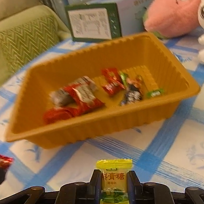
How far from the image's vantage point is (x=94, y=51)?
1.280 feet

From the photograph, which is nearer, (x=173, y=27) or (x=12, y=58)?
(x=173, y=27)

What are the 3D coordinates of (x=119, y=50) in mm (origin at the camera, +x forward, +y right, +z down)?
(392, 34, -107)

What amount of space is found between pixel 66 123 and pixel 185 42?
0.42 metres

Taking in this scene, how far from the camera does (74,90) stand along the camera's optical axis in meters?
0.34

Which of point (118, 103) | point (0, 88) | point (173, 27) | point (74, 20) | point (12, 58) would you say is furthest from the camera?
point (12, 58)

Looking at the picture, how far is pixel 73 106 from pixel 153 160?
184mm

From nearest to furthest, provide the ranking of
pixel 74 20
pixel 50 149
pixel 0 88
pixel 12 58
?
pixel 50 149, pixel 0 88, pixel 74 20, pixel 12 58

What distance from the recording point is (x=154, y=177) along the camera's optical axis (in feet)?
0.72

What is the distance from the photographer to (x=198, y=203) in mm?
66

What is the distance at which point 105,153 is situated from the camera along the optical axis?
0.878 ft

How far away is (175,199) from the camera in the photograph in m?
0.08

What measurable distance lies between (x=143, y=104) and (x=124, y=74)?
14.6cm

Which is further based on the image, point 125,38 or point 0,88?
point 0,88

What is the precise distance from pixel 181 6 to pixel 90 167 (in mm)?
445

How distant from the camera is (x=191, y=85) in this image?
0.24 meters

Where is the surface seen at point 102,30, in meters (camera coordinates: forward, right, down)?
(0.537, 0.000, -0.205)

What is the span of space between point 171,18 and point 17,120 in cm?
41.7

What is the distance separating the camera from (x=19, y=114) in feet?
0.95

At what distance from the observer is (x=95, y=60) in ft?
1.31

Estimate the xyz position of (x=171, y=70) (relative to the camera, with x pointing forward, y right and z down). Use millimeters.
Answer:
(286, 106, -50)

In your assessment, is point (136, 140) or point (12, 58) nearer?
point (136, 140)

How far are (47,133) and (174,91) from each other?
193mm
